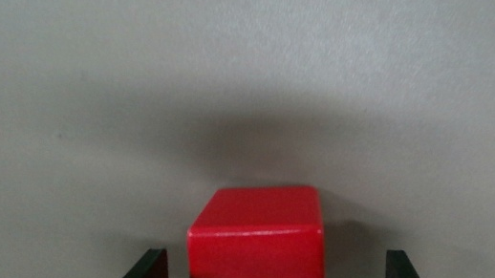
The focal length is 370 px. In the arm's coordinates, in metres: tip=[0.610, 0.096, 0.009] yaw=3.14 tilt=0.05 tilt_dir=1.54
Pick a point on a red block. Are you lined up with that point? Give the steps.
Red block: pixel (258, 254)
Spot straight below the gripper: (277, 258)
Offset right in the image ≈ -0.005 m
Offset up in the image ≈ 0.017 m
Image right, in the arm's axes = (cos(yaw), sin(yaw)) = (cos(3.14), sin(3.14)) = (-1.000, 0.002)
Image up, in the arm's axes = (-sin(yaw), cos(yaw)) = (-0.002, -1.000)
Move = offset right × image right + offset up × image up = -0.005 × (-1.000, 0.002) + 0.017 × (-0.002, -1.000) = (0.005, -0.017) m
Goal = tip + move = (0.610, 0.096) + (0.005, -0.017) = (0.615, 0.079) m
Distance to move = √(0.005² + (-0.017)²) = 0.018 m
Lined up (within 0.02 m)? 0.018 < 0.02, so yes
